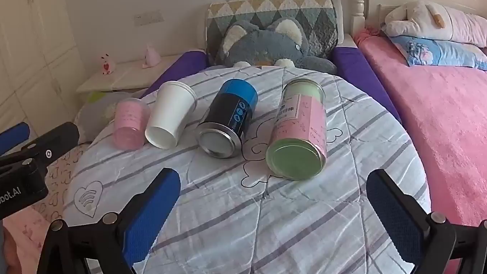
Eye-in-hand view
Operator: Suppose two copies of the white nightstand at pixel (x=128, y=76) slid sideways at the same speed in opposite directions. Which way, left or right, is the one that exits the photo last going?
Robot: right
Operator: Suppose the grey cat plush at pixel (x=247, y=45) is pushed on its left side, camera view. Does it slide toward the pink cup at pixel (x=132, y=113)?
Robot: no
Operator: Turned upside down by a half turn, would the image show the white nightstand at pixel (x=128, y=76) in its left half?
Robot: no
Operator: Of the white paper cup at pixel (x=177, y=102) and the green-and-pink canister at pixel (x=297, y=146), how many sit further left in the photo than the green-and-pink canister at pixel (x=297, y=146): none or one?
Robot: one
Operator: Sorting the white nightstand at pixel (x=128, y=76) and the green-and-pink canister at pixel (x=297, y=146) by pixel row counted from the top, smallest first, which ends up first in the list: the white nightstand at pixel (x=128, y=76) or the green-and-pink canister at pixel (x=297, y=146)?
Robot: the white nightstand
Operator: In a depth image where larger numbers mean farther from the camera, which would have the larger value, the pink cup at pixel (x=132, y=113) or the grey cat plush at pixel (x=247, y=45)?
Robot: the grey cat plush
